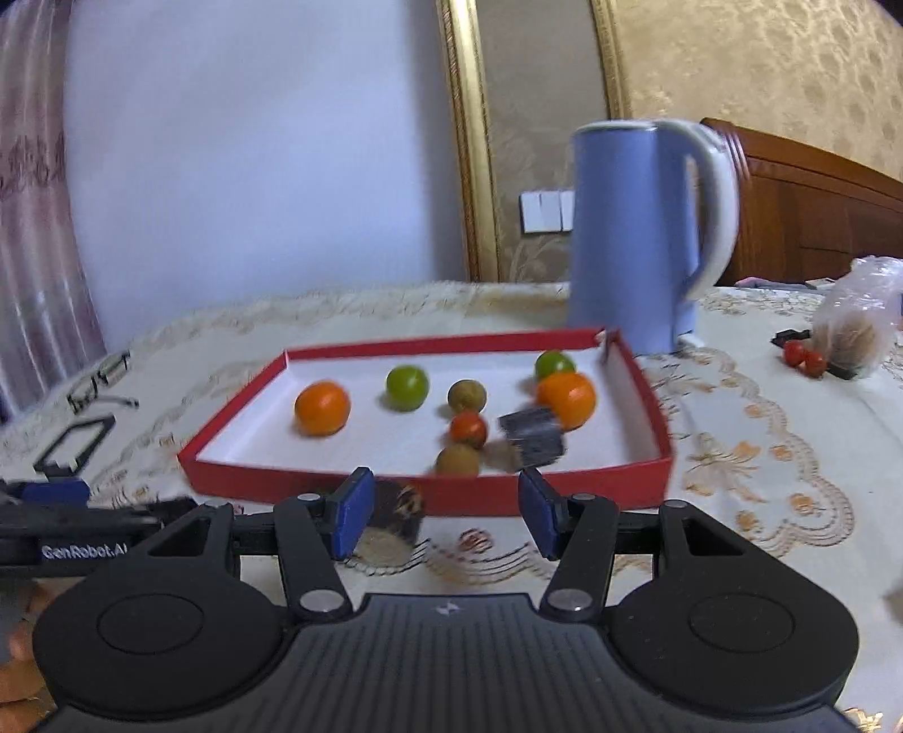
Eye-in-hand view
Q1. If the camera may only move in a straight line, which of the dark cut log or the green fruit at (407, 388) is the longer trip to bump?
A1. the green fruit

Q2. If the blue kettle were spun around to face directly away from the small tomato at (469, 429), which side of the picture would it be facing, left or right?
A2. right

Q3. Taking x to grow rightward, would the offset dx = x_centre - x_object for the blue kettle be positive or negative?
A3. negative

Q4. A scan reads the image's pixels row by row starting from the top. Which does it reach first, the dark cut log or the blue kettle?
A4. the blue kettle

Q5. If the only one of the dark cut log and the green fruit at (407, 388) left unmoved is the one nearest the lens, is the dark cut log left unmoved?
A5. yes

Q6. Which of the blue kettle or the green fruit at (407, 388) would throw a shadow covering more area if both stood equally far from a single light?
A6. the blue kettle

